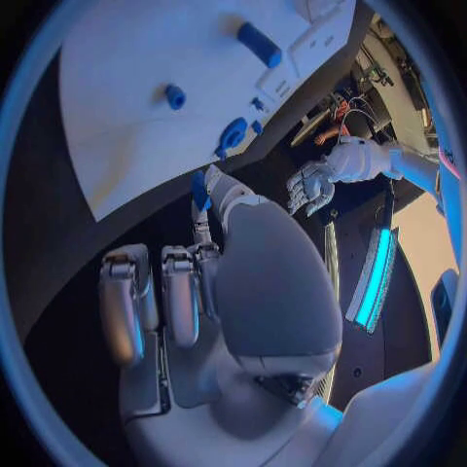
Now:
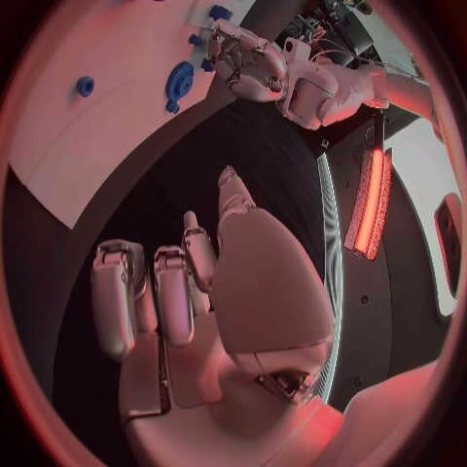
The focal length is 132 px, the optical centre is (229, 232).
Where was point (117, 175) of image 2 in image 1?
[155, 194]
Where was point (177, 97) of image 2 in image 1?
[228, 146]
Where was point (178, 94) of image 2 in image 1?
[230, 144]
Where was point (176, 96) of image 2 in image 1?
[227, 145]
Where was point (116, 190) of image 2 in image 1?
[148, 206]
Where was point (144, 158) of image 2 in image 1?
[181, 187]
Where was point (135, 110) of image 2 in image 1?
[194, 142]
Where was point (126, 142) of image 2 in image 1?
[175, 168]
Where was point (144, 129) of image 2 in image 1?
[192, 163]
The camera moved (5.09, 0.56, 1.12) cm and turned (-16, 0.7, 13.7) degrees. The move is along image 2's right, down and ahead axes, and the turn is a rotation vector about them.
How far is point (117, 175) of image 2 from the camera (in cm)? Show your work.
Same point in image 1: (155, 194)
Lens distortion: too large to triangulate
Depth ≈ 17.6 cm
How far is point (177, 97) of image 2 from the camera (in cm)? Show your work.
Same point in image 1: (228, 146)
Lens distortion: too large to triangulate
Depth ≈ 17.7 cm
